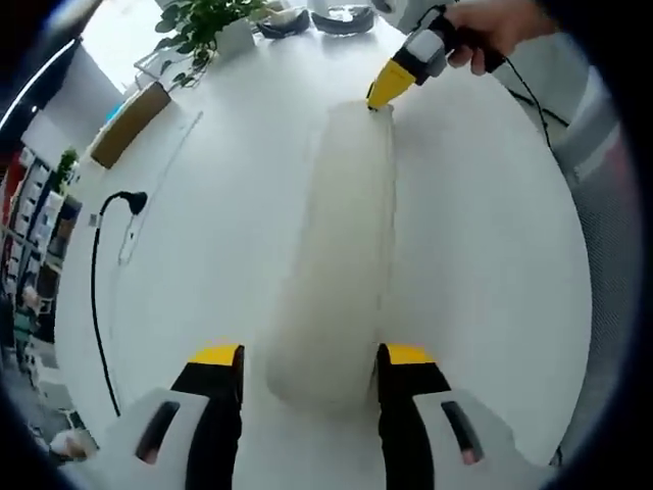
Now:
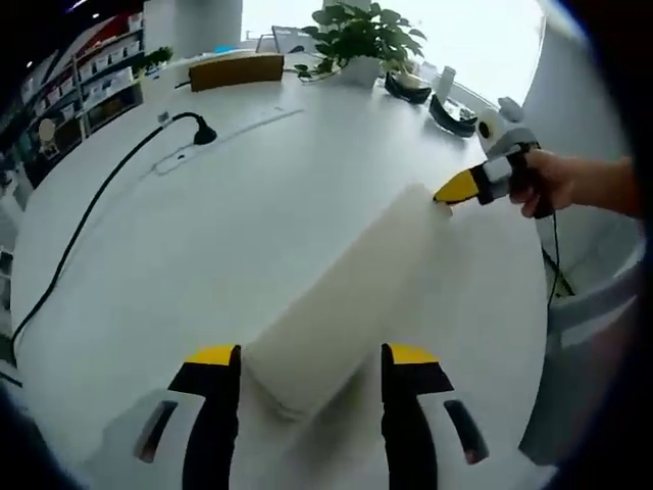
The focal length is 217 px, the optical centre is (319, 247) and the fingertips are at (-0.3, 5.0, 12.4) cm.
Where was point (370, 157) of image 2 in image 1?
[289, 108]
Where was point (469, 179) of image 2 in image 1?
[398, 69]
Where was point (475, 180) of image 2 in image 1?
[406, 67]
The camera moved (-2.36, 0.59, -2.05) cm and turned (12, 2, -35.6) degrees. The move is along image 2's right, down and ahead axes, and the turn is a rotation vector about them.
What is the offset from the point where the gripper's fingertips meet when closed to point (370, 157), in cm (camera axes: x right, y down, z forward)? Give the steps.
Match in image 1: (289, 108)
Lens distortion: too large to triangulate
Depth ~ 28.9 cm
Right of the camera ~ 7.4 cm
Down from the camera ~ -13.0 cm
From the fingertips = (right, down, depth) - fingertips = (7.4, -13.0, 28.9) - (-0.3, 5.0, 12.4) = (7.7, -18.0, 16.5) cm
Between the fingers? no
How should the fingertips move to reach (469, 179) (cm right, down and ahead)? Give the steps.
Match in image 1: (398, 69)
Lens distortion: too large to triangulate
Depth ~ 17.2 cm
Right of the camera ~ 15.1 cm
Down from the camera ~ -6.9 cm
From the fingertips = (right, down, depth) - fingertips = (15.1, -6.9, 17.2) - (-0.3, 5.0, 12.4) = (15.4, -11.9, 4.8) cm
Between the fingers? no
